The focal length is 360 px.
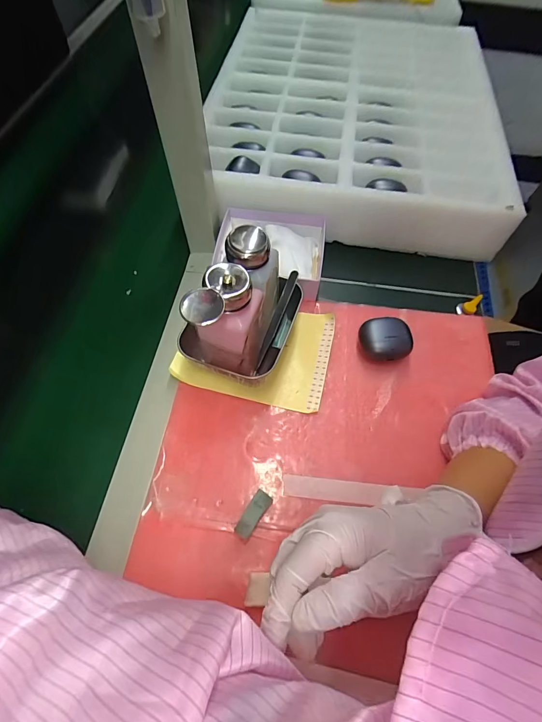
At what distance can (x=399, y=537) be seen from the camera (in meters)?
0.214

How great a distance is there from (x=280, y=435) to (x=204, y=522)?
0.106 m

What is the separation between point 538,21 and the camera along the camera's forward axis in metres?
0.664

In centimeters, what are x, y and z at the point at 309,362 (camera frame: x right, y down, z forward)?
(4.3, 0.2, 40.2)

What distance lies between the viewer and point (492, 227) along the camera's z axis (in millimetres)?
452

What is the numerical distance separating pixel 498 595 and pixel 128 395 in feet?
2.622

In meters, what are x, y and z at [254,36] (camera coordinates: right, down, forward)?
(-0.028, -0.549, 0.612)

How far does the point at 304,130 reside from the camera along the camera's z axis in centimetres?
50.5

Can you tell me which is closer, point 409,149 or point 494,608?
point 494,608

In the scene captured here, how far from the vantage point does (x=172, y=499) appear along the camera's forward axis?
332 millimetres

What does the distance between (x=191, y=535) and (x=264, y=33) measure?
2.589ft

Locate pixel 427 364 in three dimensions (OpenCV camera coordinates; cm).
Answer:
(18.1, 0.4, 41.9)

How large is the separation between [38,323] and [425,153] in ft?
2.361

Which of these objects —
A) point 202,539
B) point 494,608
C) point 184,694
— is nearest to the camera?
point 494,608

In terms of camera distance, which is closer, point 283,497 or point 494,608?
point 494,608

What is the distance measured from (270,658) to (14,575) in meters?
0.150

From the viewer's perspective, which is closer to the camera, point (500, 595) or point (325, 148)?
point (500, 595)

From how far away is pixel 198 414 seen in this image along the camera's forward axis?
0.373 meters

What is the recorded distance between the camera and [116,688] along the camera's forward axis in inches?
5.75

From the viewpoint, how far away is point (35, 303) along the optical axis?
2.171ft

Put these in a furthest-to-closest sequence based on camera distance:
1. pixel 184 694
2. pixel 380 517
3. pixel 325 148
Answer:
1. pixel 325 148
2. pixel 380 517
3. pixel 184 694

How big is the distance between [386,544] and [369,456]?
0.152 meters

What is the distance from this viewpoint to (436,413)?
1.247 feet
